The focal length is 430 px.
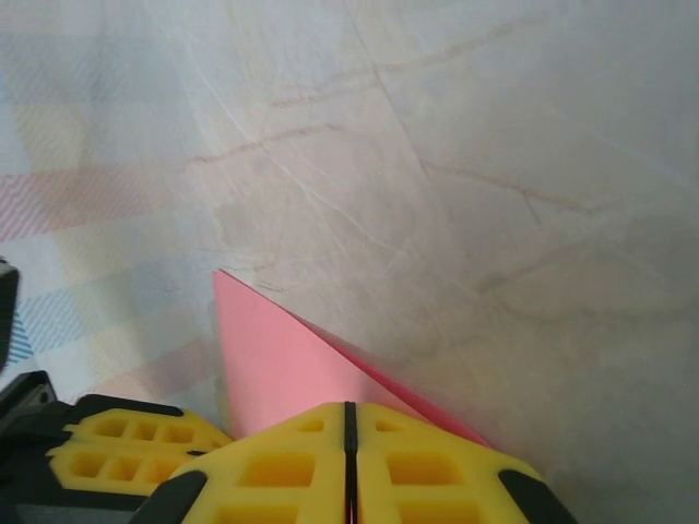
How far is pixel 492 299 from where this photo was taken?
7.0 centimetres

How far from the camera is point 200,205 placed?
0.128m

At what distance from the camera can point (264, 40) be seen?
8.8 cm

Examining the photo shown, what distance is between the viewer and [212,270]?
135 mm

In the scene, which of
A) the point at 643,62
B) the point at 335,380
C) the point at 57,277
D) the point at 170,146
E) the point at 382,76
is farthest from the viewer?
the point at 57,277

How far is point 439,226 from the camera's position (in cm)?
7.2

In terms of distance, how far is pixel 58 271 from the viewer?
0.987 ft

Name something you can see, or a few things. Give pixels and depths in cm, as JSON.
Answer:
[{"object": "paper", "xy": [273, 349], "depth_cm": 12.3}]

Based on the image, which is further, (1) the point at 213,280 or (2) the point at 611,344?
(1) the point at 213,280

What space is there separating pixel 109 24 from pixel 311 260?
0.350ft

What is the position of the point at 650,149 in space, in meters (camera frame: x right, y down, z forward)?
(0.036, -0.013, 0.049)

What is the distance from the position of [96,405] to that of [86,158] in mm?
106

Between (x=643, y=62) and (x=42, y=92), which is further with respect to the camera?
(x=42, y=92)

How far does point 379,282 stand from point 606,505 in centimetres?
5.2

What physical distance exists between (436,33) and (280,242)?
59mm

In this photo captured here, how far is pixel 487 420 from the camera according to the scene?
0.254 feet

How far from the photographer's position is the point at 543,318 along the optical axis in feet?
0.211

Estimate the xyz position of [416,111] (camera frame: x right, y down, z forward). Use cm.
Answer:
(1.2, -2.4, 6.9)
